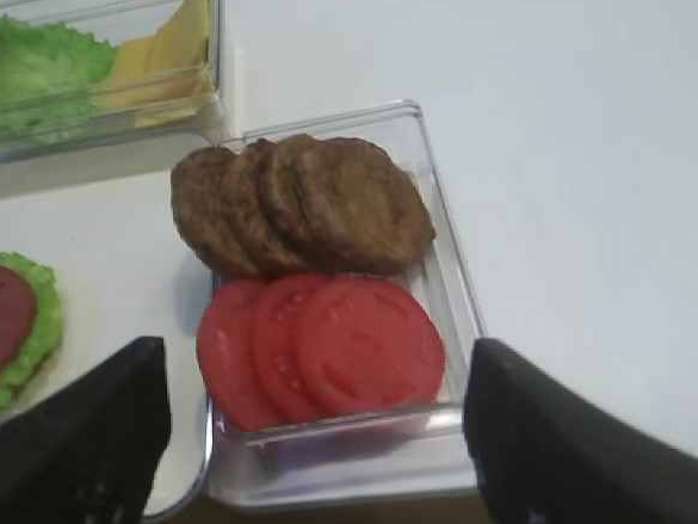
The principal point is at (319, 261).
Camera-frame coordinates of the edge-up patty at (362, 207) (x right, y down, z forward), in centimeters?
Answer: (2.4, -3.1, 32.8)
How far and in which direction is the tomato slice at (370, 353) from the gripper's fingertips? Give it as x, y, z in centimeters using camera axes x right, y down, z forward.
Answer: (2.7, 2.3, 17.7)
